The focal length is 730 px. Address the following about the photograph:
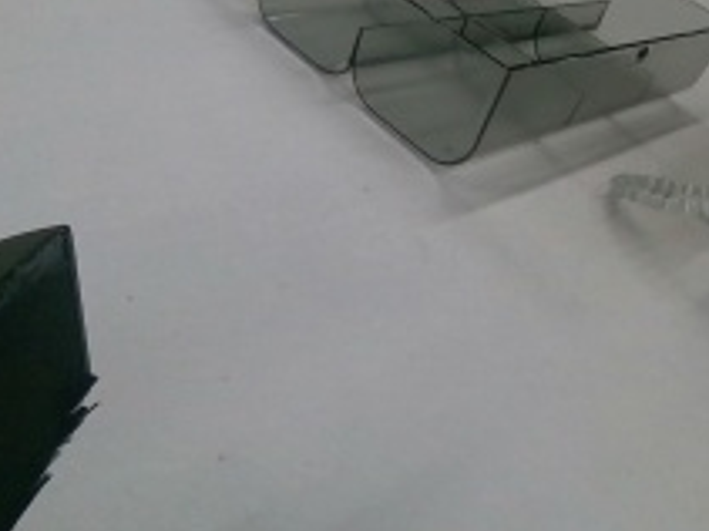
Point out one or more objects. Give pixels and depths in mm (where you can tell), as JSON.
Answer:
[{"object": "box", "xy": [495, 38]}, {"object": "beads", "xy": [680, 193], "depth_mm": 282}]

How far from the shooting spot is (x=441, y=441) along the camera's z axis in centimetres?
16.9

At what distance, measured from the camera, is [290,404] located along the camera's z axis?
0.165m

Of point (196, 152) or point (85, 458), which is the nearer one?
point (85, 458)

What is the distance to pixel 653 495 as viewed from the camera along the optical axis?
17.5cm

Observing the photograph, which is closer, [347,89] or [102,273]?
[102,273]

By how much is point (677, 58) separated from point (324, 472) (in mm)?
250

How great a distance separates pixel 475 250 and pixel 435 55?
66 mm

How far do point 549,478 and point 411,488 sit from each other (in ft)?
0.114

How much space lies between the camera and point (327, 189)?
0.227 meters

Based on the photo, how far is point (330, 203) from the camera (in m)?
0.222

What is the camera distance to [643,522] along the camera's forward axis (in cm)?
16.8

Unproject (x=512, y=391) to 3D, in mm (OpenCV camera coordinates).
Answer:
(40, 32, 187)

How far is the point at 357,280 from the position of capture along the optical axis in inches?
7.88

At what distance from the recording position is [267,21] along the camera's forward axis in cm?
29.3

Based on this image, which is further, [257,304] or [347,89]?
[347,89]

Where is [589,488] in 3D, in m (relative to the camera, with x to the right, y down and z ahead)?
(0.055, 0.052, 0.171)

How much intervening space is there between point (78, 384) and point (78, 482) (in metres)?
0.063
